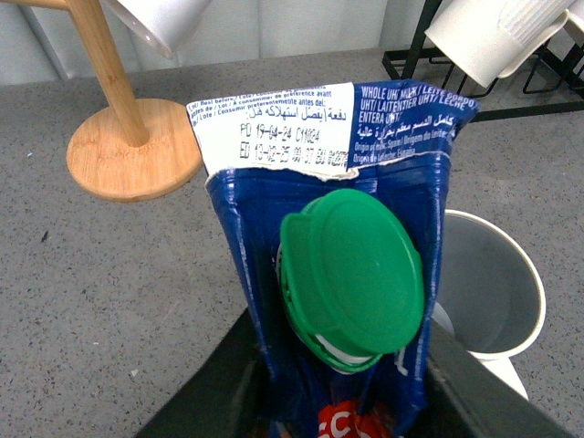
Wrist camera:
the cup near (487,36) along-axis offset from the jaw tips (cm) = 26.6
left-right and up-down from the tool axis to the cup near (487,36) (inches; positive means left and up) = -6.2, 2.0
